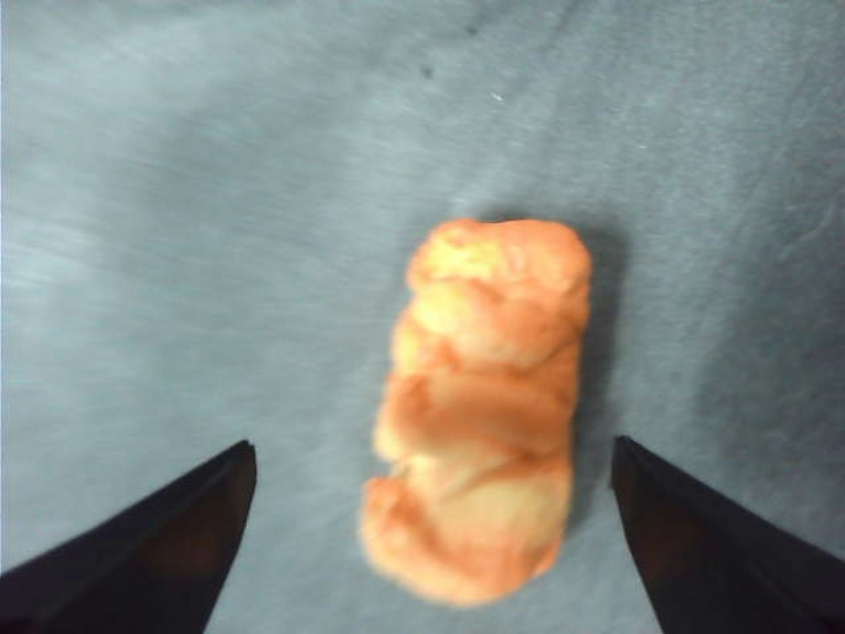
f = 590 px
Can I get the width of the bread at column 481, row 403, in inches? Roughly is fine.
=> 2 in
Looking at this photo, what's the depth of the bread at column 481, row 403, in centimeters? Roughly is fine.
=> 16 cm
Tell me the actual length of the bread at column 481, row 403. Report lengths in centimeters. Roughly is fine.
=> 11 cm
